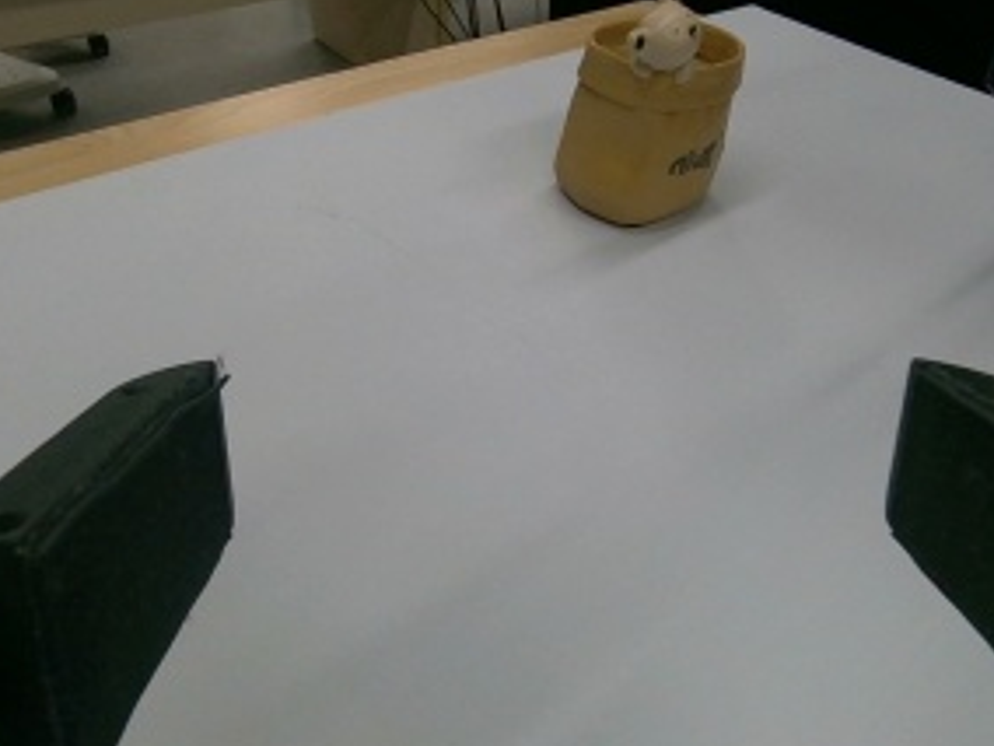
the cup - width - 2.9 in
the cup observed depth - 13.3 in
